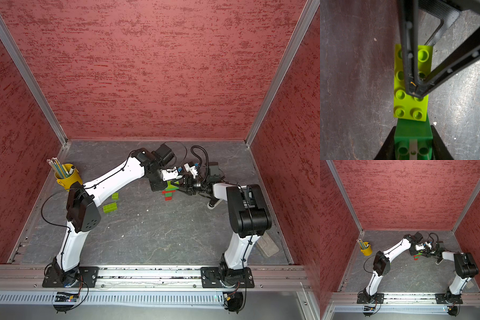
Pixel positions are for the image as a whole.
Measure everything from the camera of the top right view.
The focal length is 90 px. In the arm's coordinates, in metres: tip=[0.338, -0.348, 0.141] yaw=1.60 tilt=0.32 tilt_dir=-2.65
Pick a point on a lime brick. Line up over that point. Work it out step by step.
Lime brick: pixel (410, 102)
Where the gripper would land: (413, 130)
Offset right in the picture ≈ -0.001 m
Offset up in the picture ≈ 0.033 m
Picture right, in the arm's axes = (cos(yaw), sin(yaw)) = (cos(1.60), sin(1.60)) = (-0.029, 1.000)
Picture up, in the arm's axes = (-sin(yaw), cos(yaw)) = (-1.000, -0.029)
Move = offset right × picture right + offset up × picture up = -0.001 × (-0.029, 1.000) + 0.033 × (-1.000, -0.029) = (-0.033, -0.002) m
Goal = tip + move = (0.338, -0.348) + (-0.033, -0.002) = (0.305, -0.350) m
Length of the move = √((-0.033)² + (-0.002)²) = 0.033 m
Already lined up (within 0.02 m)? 0.033 ≥ 0.02, so no
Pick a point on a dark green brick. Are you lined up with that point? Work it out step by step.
Dark green brick: pixel (413, 130)
Where the gripper would land: (413, 130)
Offset right in the picture ≈ 0.002 m
Offset up in the picture ≈ 0.013 m
Picture right, in the arm's axes = (cos(yaw), sin(yaw)) = (cos(1.60), sin(1.60)) = (-0.029, 1.000)
Picture up, in the arm's axes = (-sin(yaw), cos(yaw)) = (-1.000, -0.029)
Move = offset right × picture right + offset up × picture up = 0.002 × (-0.029, 1.000) + 0.013 × (-1.000, -0.029) = (-0.013, 0.002) m
Goal = tip + move = (0.338, -0.348) + (-0.013, 0.002) = (0.325, -0.346) m
Length of the move = √((-0.013)² + 0.002²) = 0.013 m
Lined up (within 0.02 m)? 0.013 < 0.02, so yes
